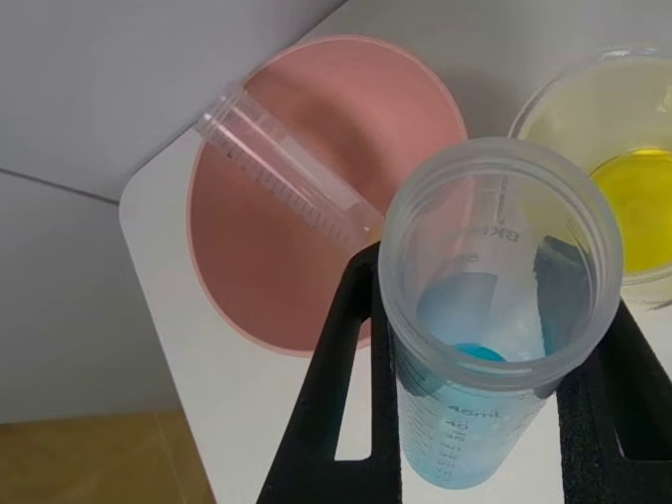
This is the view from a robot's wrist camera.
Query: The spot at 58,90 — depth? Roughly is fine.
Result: 38 centimetres
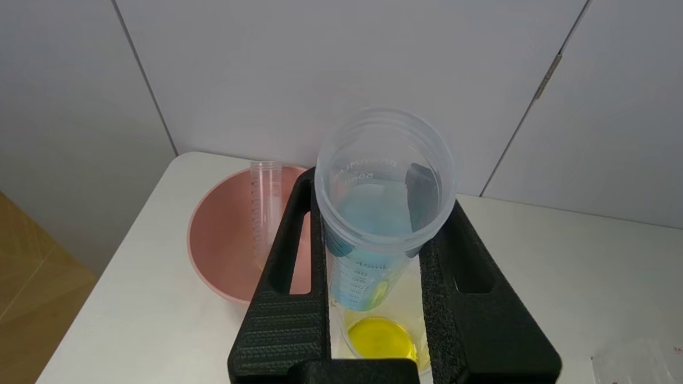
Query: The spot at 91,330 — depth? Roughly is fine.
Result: 35 centimetres
